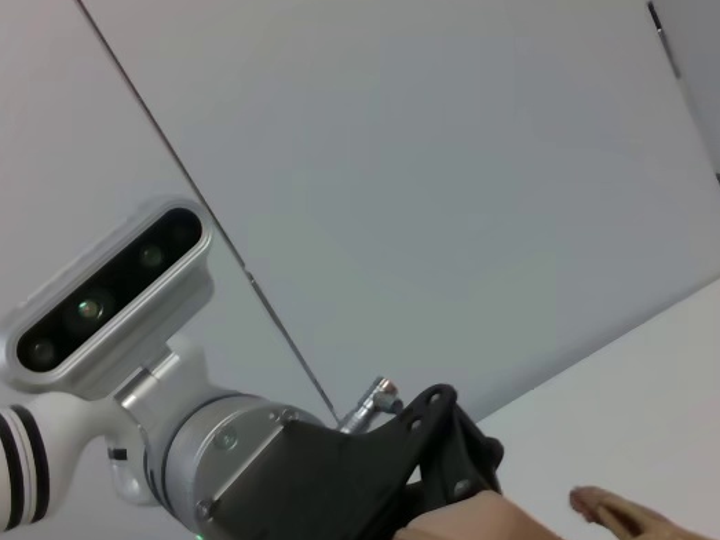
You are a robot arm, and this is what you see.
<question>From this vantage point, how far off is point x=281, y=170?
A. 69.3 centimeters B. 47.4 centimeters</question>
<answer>A</answer>
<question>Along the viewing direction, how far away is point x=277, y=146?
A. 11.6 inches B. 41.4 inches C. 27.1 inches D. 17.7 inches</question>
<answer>C</answer>
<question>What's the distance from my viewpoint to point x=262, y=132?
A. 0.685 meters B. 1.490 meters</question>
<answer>A</answer>
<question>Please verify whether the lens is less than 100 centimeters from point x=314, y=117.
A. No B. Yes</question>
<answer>B</answer>
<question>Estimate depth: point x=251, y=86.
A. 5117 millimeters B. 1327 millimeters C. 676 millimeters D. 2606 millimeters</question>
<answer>C</answer>
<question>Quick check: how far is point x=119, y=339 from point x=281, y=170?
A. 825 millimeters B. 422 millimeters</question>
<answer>B</answer>
